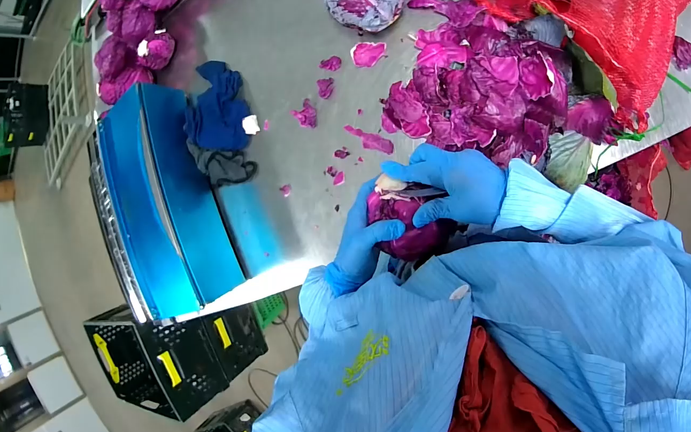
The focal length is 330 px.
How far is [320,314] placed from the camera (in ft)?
1.304

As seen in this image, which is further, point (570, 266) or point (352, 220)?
point (352, 220)

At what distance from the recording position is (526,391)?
0.151 metres

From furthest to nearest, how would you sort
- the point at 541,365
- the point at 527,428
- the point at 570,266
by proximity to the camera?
the point at 570,266 > the point at 541,365 > the point at 527,428

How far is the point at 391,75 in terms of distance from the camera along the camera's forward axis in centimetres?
53.5

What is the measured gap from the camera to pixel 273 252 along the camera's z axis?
0.674 meters

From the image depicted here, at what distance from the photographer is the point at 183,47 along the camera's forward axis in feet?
2.299

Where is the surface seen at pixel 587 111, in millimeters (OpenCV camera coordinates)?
(372, -164, 390)

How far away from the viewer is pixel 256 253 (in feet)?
2.279

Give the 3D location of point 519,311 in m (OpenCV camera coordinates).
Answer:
(0.126, 0.072, 0.210)

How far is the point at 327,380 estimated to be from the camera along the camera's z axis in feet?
0.932

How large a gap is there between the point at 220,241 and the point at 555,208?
63.6 cm

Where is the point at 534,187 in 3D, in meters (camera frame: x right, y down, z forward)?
(0.194, -0.029, 0.298)

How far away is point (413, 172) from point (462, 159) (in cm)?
5.6

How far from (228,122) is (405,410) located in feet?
2.026

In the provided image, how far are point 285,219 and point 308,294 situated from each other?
25.8 centimetres

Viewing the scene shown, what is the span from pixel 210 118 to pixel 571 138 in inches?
27.47

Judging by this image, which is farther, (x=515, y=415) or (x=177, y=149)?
(x=177, y=149)

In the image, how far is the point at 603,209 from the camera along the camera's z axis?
0.276 m

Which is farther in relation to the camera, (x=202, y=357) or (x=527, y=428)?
(x=202, y=357)

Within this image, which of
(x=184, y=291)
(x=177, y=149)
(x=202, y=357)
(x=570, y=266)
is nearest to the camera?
(x=570, y=266)

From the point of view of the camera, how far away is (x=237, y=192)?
683 millimetres

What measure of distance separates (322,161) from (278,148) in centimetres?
9.6
